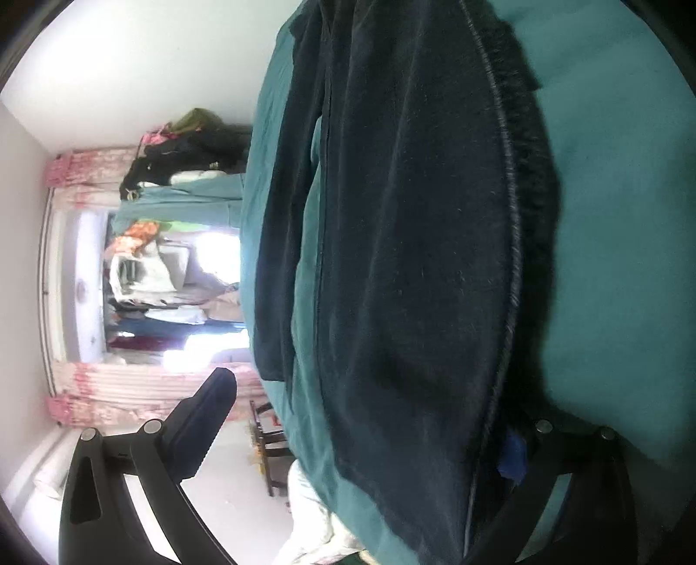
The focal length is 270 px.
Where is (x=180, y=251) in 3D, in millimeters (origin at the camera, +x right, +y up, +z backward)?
(-1123, 269, -1543)

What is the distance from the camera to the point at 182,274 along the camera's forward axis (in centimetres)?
154.8

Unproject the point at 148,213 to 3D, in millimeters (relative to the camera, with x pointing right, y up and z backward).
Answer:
(-1282, 508, -1328)

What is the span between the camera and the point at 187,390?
67.94 inches

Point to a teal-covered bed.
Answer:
[617, 243]

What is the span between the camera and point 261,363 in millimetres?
432

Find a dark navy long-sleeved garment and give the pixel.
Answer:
(413, 260)

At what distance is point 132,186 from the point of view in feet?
4.061

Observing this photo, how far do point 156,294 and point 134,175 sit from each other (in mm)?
850

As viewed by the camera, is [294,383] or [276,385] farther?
[276,385]

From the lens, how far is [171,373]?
168.2 centimetres

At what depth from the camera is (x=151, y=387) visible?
159.0cm

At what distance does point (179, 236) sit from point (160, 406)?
1337 millimetres

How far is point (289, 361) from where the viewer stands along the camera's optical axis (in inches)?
12.89

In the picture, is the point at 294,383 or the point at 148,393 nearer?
the point at 294,383

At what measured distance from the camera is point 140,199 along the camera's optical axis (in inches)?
50.31

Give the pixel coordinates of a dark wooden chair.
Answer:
(270, 452)

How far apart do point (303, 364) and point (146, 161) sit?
1.938 m

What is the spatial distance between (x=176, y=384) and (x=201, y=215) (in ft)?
4.238
